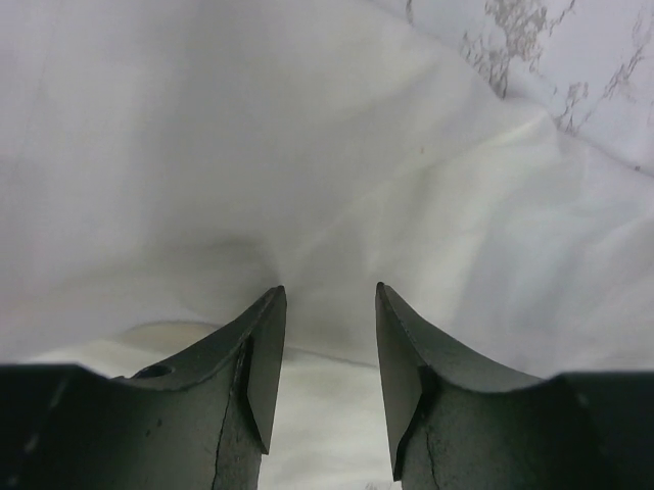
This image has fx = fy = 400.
Need depth of the point at x=2, y=321 from the camera. Give it in mm. Tell me briefly. Answer: It's about 128mm away.
What distance is the point at x=403, y=160 from the camera at in mm? Tell me briefly. Answer: It's 159mm away.
ok so the point at x=8, y=117 and the point at x=282, y=212, which one is further away from the camera in this shot
Tell me briefly. Answer: My answer is the point at x=282, y=212.
What distance separates the point at x=403, y=160 from the point at x=8, y=117 in mm? Tell me briefly. Answer: 127mm or so.
Measure the point at x=282, y=212 to the point at x=2, y=321, straight line. Give it in mm. Tell me briefly. Answer: 98mm or so.
How far from the camera would you say the point at x=449, y=345 is in mm? Tell me briefly. Answer: Approximately 89mm.
